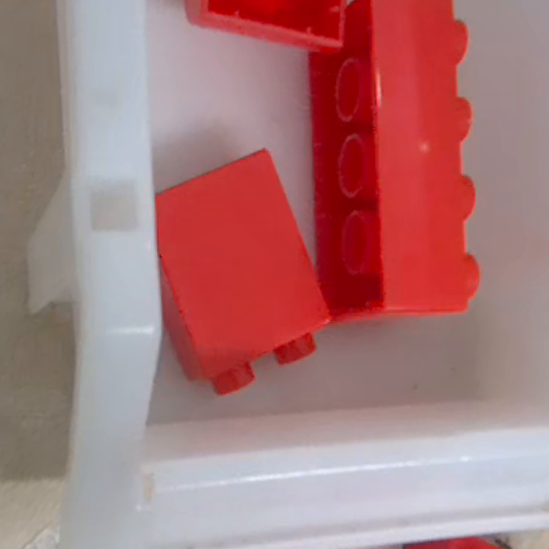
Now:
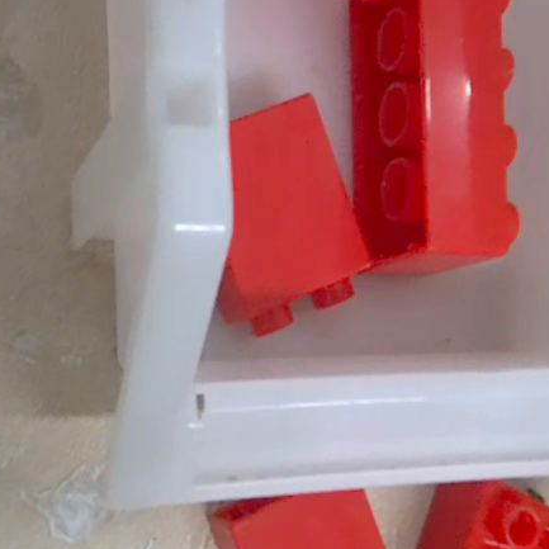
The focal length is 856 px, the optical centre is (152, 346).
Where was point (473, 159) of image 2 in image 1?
[429, 213]
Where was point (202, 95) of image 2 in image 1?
[126, 198]
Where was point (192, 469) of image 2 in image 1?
[146, 544]
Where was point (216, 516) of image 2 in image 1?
out of view
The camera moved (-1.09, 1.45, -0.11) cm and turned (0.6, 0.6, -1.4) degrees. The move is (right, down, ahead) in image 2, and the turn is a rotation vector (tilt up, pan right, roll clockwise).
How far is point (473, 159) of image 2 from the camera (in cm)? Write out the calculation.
Same point in image 1: (429, 213)
Lens distortion: small, but non-square pixels can throw off triangulation
Depth ≈ 17.8 cm
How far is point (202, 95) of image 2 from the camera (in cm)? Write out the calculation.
Same point in image 1: (126, 198)
Lens distortion: small, but non-square pixels can throw off triangulation
Depth ≈ 11.7 cm
